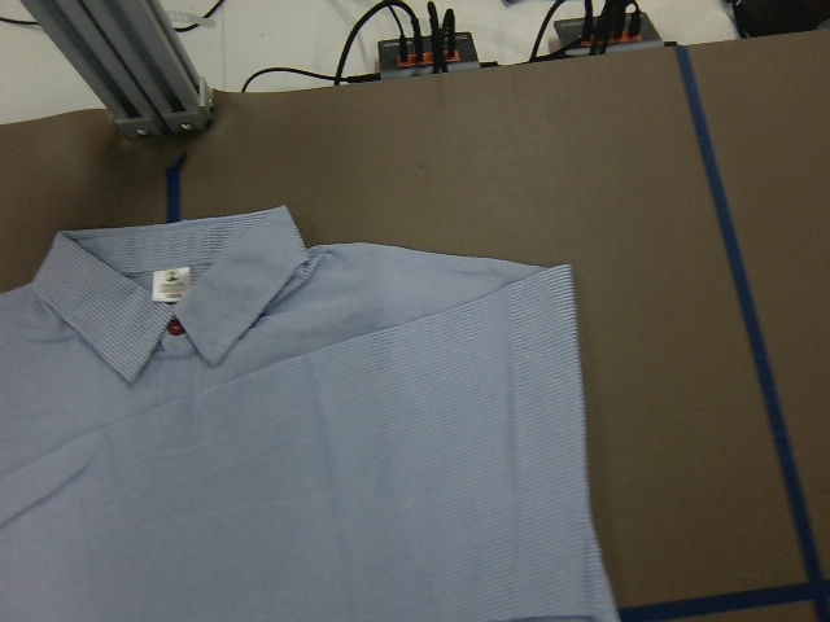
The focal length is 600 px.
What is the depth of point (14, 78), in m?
0.600
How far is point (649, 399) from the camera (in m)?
0.398
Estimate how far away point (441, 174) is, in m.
0.449
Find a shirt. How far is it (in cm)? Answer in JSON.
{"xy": [339, 434], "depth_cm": 39.5}
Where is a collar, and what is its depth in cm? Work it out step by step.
Position in the image: (252, 253)
Edge pixels: (55, 310), (284, 285)
Span in the image = √((284 - 55)² + (310 - 285)²) = 230 px
True span ≈ 16.3 cm
Distance from the camera = focal length × true span / span in the image = 600 × 16.3 / 230 = 42.5 cm
